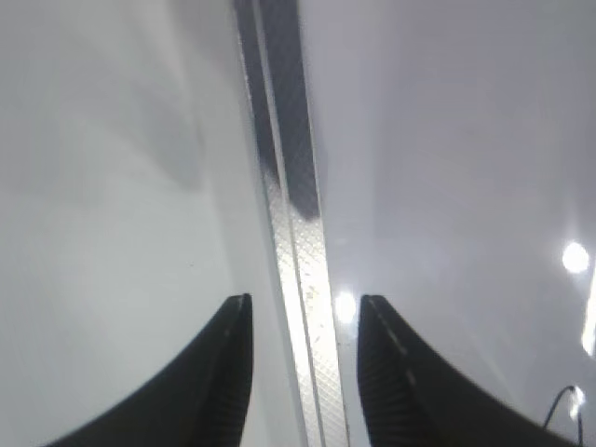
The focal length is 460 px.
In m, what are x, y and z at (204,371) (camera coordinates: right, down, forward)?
(-0.017, 0.029, 0.081)

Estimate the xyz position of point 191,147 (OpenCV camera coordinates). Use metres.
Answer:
(-0.029, -0.017, 0.125)

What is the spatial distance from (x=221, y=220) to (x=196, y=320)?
3.7 cm

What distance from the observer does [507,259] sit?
156 mm

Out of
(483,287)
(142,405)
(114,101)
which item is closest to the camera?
(142,405)

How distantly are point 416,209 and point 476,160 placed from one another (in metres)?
0.02

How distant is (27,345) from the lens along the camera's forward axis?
143 mm

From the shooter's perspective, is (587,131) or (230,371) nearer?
(230,371)

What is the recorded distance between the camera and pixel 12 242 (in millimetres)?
128

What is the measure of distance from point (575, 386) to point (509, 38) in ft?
0.48

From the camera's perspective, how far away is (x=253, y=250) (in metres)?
0.14

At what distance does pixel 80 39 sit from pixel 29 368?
0.10 m

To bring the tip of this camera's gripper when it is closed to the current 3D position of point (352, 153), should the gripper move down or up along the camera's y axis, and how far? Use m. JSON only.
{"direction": "up", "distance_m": 0.048}

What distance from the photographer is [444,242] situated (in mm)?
149

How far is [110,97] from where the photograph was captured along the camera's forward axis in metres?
0.12

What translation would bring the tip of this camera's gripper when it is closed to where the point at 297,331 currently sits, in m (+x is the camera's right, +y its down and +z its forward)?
(-0.002, 0.010, 0.036)

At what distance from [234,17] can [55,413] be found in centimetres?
14.1

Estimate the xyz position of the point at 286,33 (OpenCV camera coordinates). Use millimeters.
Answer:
(-3, -44, 115)

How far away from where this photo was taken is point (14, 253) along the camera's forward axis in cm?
12.9

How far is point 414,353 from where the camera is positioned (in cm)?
8.7

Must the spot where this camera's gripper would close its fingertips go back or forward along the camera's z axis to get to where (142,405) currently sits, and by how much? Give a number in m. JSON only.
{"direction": "back", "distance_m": 0.050}

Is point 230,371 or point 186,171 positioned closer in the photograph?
point 230,371

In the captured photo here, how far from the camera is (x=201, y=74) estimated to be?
0.12 meters

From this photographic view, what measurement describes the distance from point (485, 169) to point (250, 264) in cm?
7.7

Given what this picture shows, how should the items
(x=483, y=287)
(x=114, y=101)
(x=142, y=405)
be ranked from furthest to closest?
(x=483, y=287) → (x=114, y=101) → (x=142, y=405)

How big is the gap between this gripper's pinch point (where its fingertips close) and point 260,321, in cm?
3.6

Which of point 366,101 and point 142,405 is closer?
point 142,405
